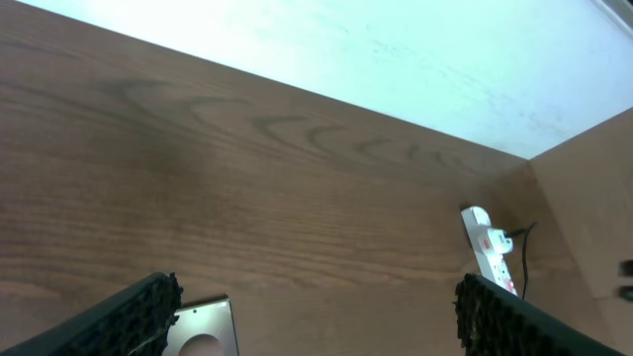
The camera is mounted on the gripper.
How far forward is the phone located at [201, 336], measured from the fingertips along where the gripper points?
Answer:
15.1 cm
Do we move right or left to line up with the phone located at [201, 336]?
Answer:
left
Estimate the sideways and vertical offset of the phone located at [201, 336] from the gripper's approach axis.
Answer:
left 12.1 cm, down 21.7 cm
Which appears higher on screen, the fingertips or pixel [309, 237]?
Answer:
pixel [309, 237]
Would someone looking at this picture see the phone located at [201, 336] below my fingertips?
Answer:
yes
